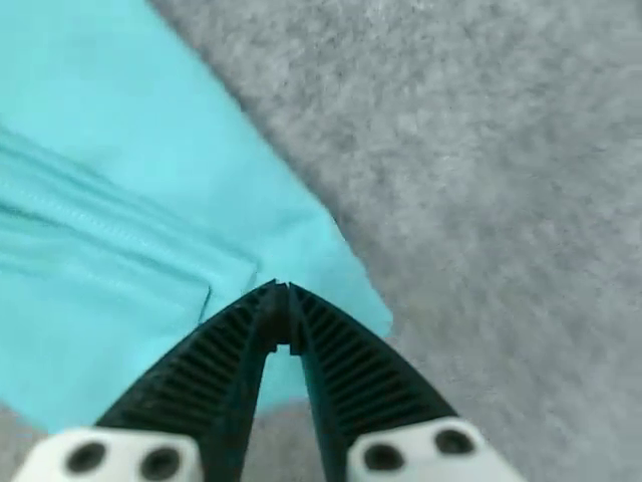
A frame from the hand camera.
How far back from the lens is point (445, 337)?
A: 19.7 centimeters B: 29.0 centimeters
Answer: A
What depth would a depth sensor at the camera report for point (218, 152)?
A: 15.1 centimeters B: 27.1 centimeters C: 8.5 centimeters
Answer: A
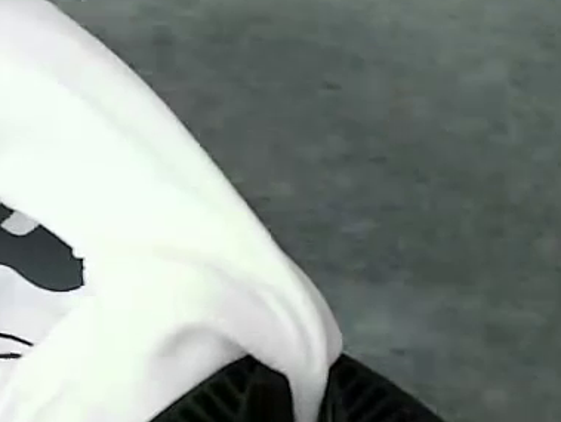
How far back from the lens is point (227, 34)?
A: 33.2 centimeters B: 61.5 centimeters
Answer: A
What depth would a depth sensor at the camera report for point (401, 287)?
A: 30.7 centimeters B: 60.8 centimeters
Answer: A
